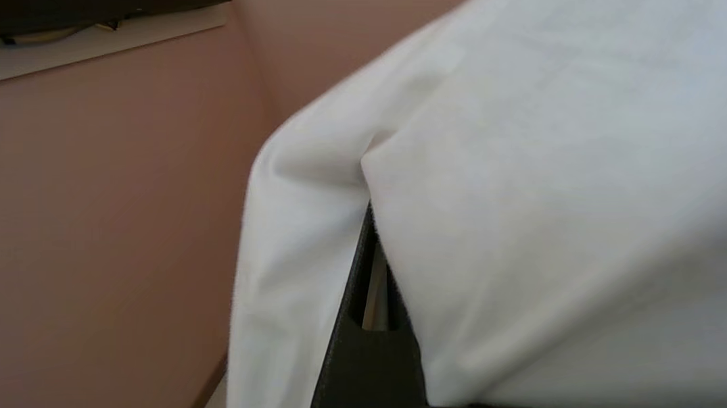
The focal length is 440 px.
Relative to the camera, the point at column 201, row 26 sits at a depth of 1.65 meters.
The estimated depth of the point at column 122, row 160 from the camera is 1.26 meters.
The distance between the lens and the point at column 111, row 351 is 1.14 meters.
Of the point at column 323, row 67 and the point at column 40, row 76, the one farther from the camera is the point at column 323, row 67.
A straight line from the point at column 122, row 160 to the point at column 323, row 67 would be 0.95 meters long.
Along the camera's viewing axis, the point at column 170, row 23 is 1.51 meters out.
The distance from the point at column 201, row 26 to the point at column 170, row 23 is 0.15 meters.
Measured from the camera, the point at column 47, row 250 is 1.04 meters away.
